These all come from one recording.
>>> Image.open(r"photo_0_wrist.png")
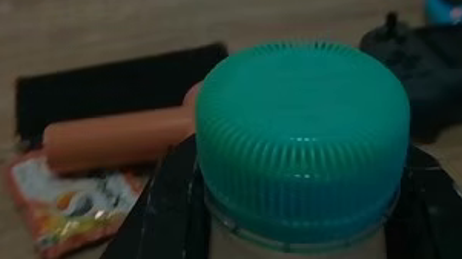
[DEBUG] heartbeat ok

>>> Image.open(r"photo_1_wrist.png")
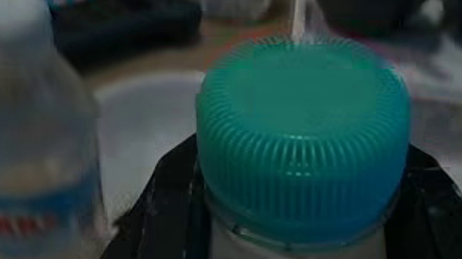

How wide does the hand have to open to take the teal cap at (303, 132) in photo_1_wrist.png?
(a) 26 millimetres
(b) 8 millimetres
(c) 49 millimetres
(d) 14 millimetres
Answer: a
